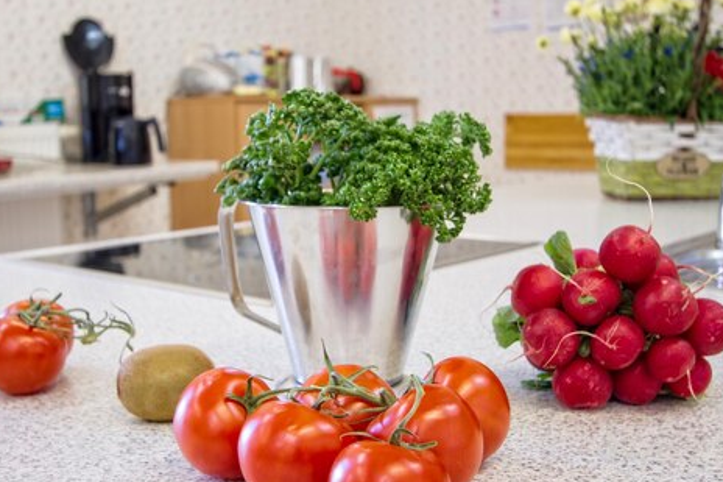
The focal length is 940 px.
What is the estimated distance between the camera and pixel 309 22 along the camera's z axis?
5278mm

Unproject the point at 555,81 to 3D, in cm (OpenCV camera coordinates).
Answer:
(100, -82, 490)

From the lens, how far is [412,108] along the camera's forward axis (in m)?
5.25

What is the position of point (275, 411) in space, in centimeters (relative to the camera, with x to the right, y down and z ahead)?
(-5, 10, 57)

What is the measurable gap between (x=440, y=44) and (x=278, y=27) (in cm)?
91

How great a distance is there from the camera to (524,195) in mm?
2536

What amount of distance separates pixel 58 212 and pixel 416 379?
11.5 feet

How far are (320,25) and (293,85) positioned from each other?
889 mm

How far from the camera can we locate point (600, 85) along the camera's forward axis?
2.13 m

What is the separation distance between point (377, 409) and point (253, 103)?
375 centimetres

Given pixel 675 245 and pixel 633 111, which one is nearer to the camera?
pixel 675 245

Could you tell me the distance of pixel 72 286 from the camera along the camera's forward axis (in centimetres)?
133

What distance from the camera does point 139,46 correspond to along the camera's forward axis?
4.33 metres

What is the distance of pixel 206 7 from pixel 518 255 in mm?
3451

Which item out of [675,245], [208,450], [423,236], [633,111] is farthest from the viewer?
[633,111]

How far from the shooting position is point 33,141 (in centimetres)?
383

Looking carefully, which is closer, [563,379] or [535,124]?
[563,379]

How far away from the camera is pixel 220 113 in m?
4.21

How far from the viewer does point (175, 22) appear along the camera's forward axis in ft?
14.7

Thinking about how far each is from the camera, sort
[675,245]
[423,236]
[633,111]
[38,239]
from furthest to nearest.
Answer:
[38,239] > [633,111] > [675,245] > [423,236]

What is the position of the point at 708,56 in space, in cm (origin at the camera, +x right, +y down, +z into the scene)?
(73, -39, 202)

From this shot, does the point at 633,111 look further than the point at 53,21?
No

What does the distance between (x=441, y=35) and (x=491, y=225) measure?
11.5 feet
